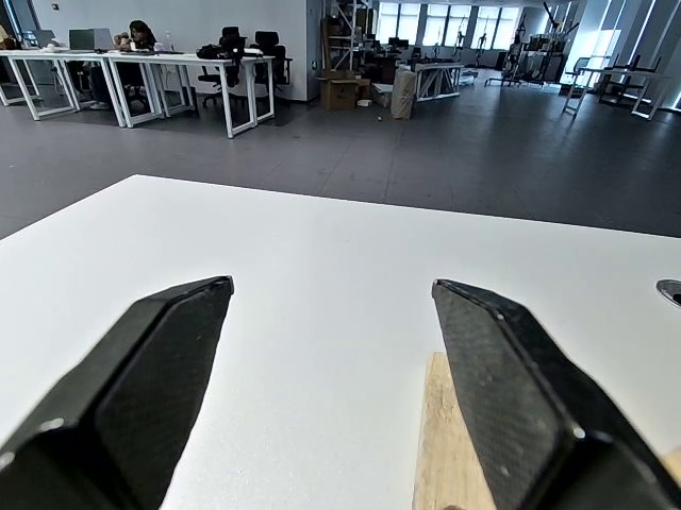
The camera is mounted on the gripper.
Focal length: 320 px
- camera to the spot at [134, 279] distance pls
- 29.2 cm
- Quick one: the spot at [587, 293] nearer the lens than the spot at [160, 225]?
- Yes
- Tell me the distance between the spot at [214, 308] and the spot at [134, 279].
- 25.5 cm
